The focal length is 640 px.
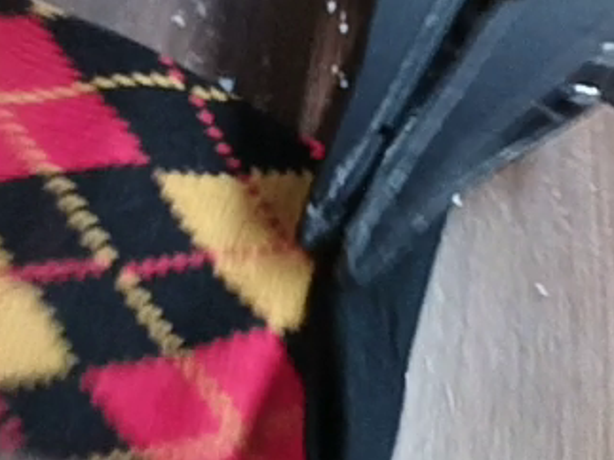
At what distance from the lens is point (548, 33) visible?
9.2 centimetres

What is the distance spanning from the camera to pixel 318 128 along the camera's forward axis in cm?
13.8

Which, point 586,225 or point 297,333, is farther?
point 586,225

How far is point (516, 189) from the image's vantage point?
16.3 cm

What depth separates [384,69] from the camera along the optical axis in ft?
0.340

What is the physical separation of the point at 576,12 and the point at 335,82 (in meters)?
0.064

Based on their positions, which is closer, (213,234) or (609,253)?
(213,234)

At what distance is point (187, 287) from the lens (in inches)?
4.36

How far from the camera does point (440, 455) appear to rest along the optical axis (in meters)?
0.135

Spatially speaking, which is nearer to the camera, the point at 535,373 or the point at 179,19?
the point at 179,19

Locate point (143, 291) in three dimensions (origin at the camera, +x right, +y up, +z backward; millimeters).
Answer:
(-28, -10, -107)

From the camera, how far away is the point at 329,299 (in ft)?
0.390

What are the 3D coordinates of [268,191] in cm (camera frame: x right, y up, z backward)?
(-0.7, 0.7, -12.3)

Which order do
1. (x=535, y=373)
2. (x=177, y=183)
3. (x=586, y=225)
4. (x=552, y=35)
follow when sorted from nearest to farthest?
(x=552, y=35) → (x=177, y=183) → (x=535, y=373) → (x=586, y=225)

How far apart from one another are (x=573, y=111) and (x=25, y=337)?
0.119 metres

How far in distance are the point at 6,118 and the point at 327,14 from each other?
78 mm

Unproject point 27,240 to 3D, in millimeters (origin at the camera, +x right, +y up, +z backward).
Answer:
(-47, -1, -100)

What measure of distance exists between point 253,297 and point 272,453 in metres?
0.028

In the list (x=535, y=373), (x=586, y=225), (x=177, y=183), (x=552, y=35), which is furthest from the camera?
(x=586, y=225)

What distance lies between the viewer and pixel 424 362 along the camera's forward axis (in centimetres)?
13.8

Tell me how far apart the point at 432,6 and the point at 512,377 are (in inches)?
3.66

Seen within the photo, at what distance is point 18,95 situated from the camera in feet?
0.339

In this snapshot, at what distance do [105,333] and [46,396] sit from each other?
0.015 metres
